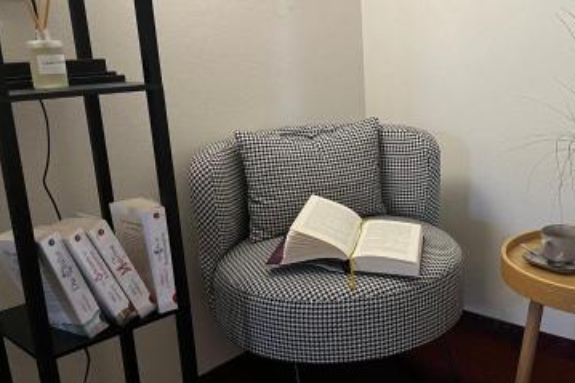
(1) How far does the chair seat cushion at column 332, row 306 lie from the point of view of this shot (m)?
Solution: 2.130m
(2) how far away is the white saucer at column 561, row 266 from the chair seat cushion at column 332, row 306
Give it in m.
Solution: 0.490m
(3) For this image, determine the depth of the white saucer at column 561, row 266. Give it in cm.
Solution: 214.9cm
